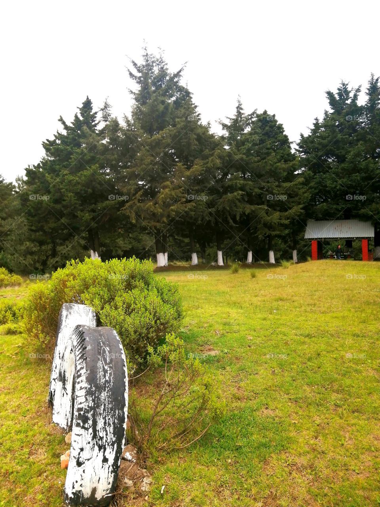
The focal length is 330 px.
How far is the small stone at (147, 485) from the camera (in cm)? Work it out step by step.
Endpoints: (149, 475), (143, 492)
True size ≈ 17.0 cm
Apparent size = √((149 − 143)² + (492 − 475)²) = 18 px
Depth = focal length × true size / apparent size = 330 × 17.0 / 18 = 311.7 cm
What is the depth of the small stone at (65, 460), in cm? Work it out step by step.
Endpoints: (66, 451), (63, 469)
True size ≈ 18.1 cm
Apparent size = √((66 − 63)² + (469 − 451)²) = 18 px
Depth = focal length × true size / apparent size = 330 × 18.1 / 18 = 331.8 cm
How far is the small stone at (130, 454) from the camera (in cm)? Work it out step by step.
Endpoints: (129, 444), (129, 461)
True size ≈ 17.5 cm
Apparent size = 461 − 444 = 17 px
Depth = focal length × true size / apparent size = 330 × 17.5 / 17 = 339.7 cm
